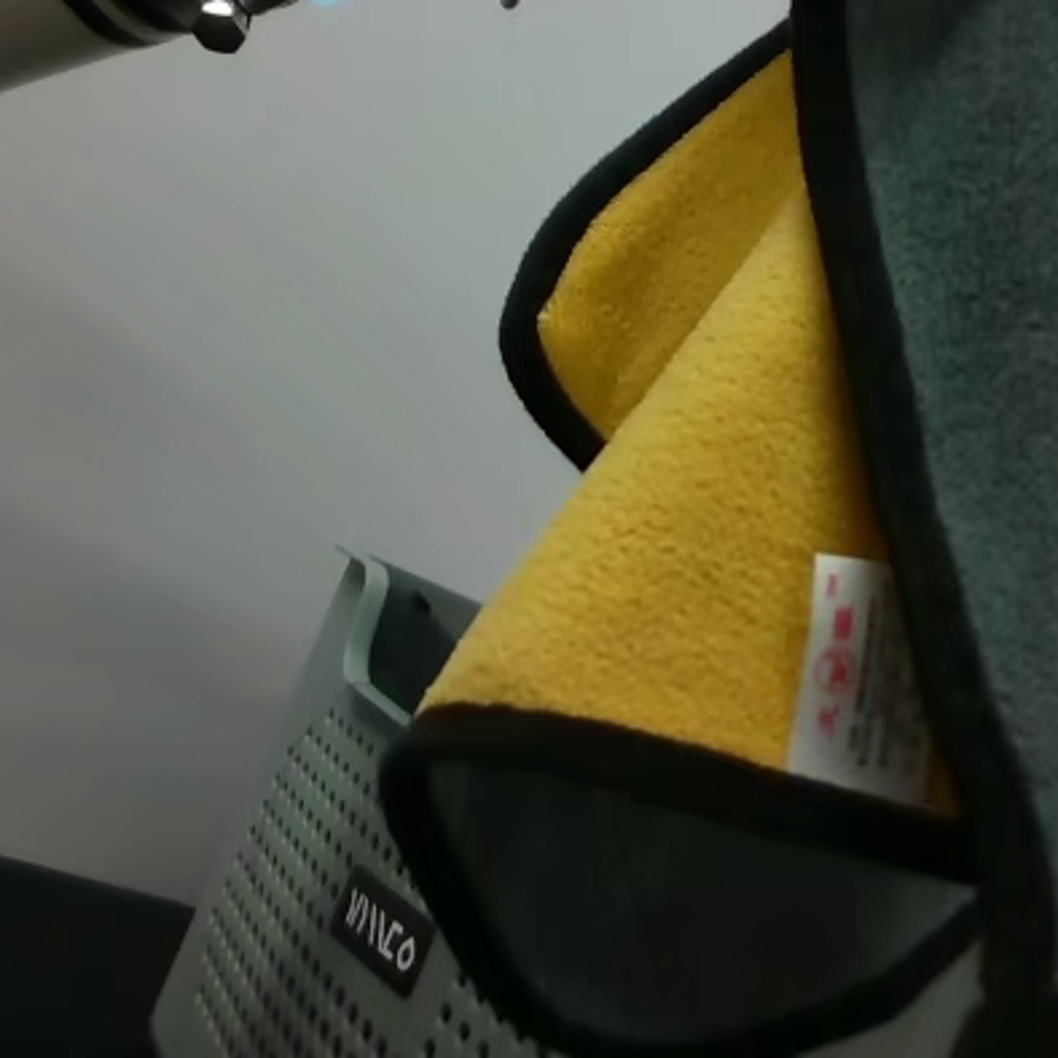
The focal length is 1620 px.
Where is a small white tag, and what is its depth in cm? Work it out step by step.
Position in the image: (855, 669)
Edge pixels: (856, 790), (888, 567)
Apparent size = sqrt((888 - 856)**2 + (790 - 567)**2) = 225 px
Physical size ~ 2.7 cm
Distance = focal length * physical size / apparent size = 1620 * 2.7 / 225 = 19.4 cm
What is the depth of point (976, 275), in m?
0.212
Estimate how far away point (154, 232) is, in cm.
69.5
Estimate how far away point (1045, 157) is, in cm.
21.6
